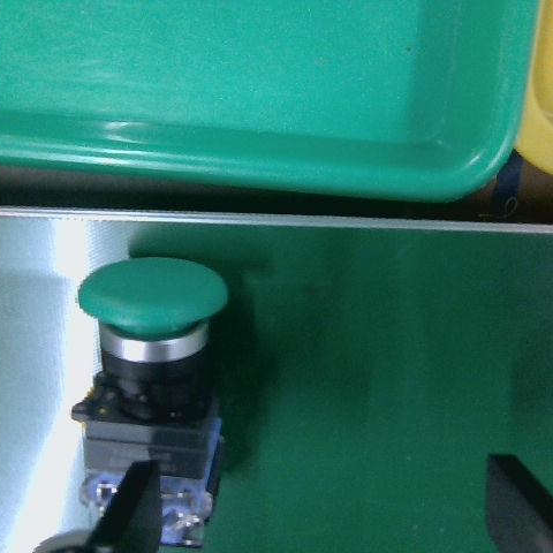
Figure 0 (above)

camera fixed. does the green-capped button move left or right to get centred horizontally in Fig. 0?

right

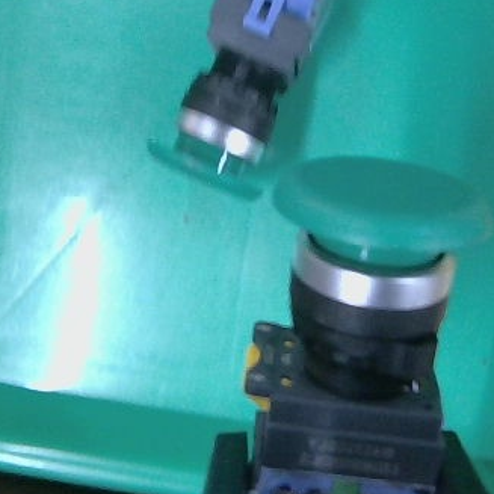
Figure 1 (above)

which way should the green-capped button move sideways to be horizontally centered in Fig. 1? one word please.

left

